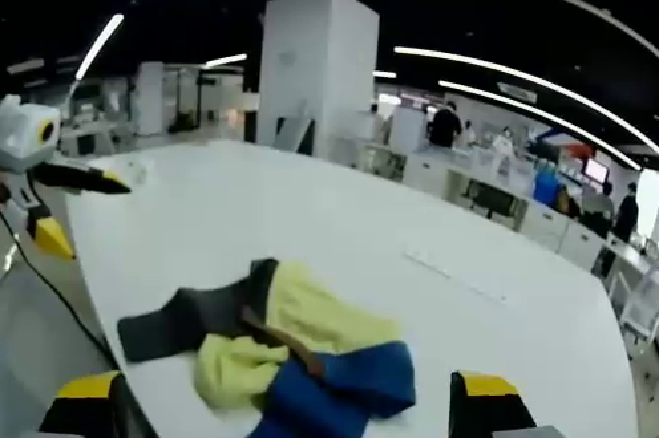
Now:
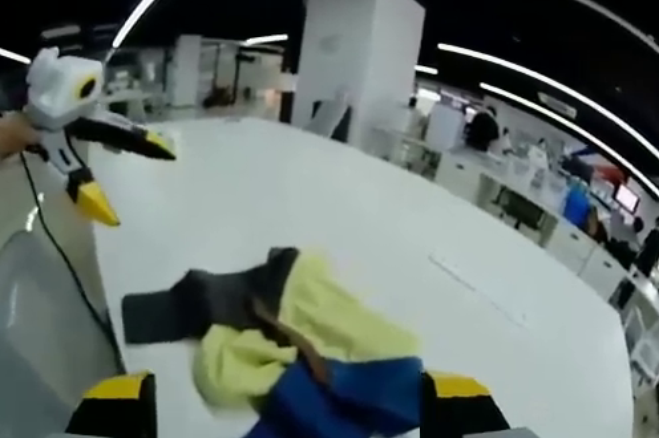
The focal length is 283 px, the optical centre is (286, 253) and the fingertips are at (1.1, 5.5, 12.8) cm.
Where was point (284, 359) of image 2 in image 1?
[277, 358]
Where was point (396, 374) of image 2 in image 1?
[384, 359]
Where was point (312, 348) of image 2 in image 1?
[302, 345]
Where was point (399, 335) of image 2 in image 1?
[381, 323]
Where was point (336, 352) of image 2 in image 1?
[325, 346]
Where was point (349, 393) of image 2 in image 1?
[343, 382]
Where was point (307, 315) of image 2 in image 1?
[293, 317]
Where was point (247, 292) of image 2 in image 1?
[236, 303]
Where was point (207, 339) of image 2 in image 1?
[203, 349]
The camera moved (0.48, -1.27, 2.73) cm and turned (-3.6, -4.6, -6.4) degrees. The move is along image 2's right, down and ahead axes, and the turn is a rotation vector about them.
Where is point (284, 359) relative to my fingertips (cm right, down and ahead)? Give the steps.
Match in image 1: (277, 358)
Lens distortion: small
Without the rotation = (277, 358) rotated by (3.6, 4.6, 6.4) degrees = (289, 338)
Parallax in y = 338 - 359 = -21 px
Pixels from centre = 338 - 253 = 85 px
Depth = (focal length × move down - pixels from centre × move ahead) / parallax = (283 × (-1.27) - 85 × 2.73) / (-21) = (-359.41 - 232.05) / (-21) = -591.46 / (-21) = 28.2 cm
Right of the camera ≈ -0.2 cm
Down from the camera ≈ 11.1 cm
From the fingertips = (right, down, depth) - fingertips = (-0.2, 11.1, 28.2) - (1.1, 5.5, 12.8) = (-1.3, 5.6, 15.4) cm
If I closed now, would that point be between the fingertips? no
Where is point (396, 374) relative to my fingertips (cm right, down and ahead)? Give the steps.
Match in image 1: (384, 359)
Lens distortion: too large to triangulate
Depth by eye ≈ 25.5 cm
Right of the camera ≈ 11.3 cm
Down from the camera ≈ 12.5 cm
From the fingertips = (right, down, depth) - fingertips = (11.3, 12.5, 25.5) - (1.1, 5.5, 12.8) = (10.2, 7.0, 12.7) cm
If I closed now, would that point be between the fingertips? no
